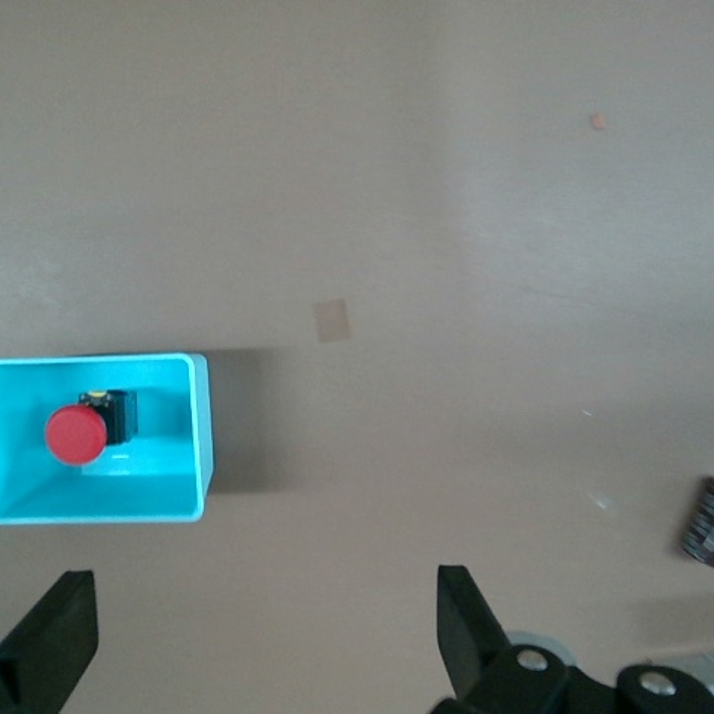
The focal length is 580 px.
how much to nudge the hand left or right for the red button 133 millimeters to the left
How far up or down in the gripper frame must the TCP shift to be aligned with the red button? 3 millimeters up
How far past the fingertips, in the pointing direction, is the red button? 191 millimeters
